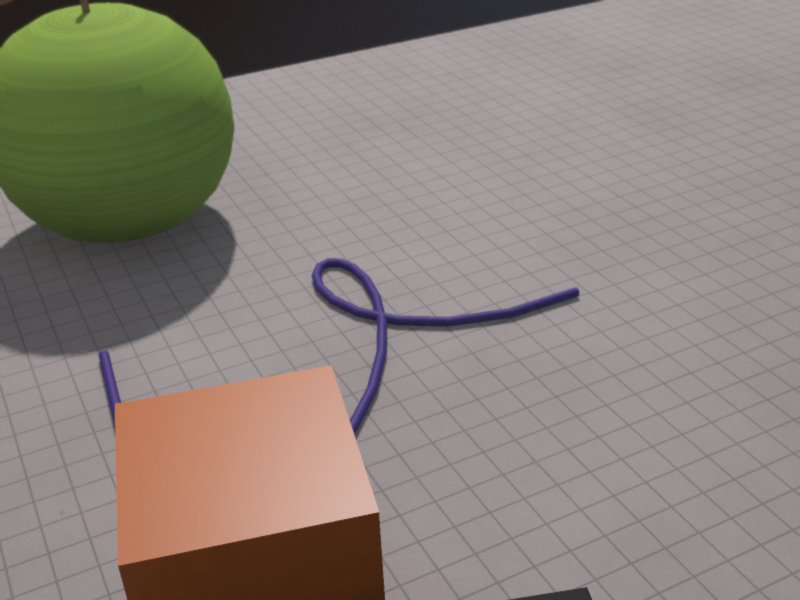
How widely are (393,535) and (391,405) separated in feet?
0.156

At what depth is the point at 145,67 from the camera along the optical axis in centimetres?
31.4

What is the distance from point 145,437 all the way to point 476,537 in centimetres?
8.1

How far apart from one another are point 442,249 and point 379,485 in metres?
0.115

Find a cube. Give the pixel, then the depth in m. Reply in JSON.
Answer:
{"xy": [246, 494], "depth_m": 0.184}

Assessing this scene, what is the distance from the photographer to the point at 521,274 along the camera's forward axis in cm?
32.8

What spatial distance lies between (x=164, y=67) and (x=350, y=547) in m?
0.190

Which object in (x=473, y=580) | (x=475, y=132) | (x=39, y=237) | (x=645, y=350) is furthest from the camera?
(x=475, y=132)

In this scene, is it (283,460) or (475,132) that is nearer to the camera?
(283,460)

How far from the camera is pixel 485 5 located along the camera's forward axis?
3051mm

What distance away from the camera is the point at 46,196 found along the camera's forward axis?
318 mm

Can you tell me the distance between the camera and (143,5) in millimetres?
3190

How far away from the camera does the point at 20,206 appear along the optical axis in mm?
330

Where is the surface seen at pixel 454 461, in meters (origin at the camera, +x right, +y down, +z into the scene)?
(0.014, 0.040, 0.255)

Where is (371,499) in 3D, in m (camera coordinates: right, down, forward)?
(-0.005, 0.036, 0.181)

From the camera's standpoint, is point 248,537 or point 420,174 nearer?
point 248,537

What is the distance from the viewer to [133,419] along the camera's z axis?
0.203m

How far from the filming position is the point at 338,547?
181mm
